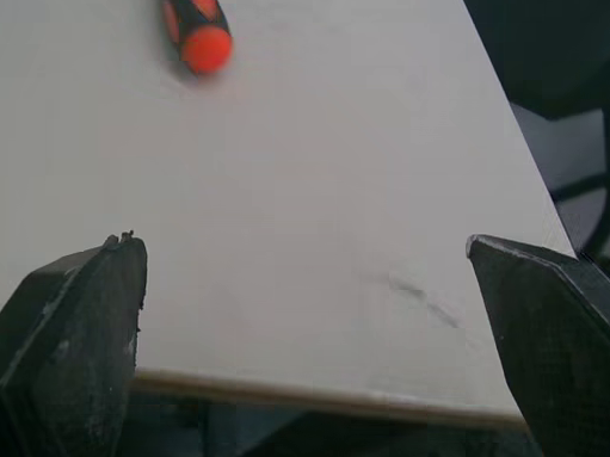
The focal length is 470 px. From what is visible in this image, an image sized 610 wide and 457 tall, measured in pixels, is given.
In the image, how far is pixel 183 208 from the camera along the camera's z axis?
176 mm

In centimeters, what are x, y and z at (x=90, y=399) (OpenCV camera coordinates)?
(-3.1, 2.5, 6.5)

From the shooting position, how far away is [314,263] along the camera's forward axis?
0.599 ft

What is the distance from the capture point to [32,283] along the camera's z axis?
0.067 metres

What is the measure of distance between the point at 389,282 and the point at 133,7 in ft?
0.639

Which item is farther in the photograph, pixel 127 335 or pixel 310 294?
pixel 310 294

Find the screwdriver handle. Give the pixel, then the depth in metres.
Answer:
(189, 8), 0.220 metres

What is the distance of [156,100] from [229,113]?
0.109ft

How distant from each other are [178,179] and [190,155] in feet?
0.049

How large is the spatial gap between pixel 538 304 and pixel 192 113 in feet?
0.561

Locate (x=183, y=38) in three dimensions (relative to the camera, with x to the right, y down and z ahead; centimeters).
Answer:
(-5.8, -9.0, 21.9)

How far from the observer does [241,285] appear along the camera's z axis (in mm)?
164

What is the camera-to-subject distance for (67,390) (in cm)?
5.9

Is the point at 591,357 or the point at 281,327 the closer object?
the point at 591,357

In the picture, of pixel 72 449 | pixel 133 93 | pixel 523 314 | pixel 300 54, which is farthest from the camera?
pixel 300 54

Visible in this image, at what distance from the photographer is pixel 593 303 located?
0.068 meters

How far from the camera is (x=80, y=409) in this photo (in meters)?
0.062

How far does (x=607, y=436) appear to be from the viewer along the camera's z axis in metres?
0.063
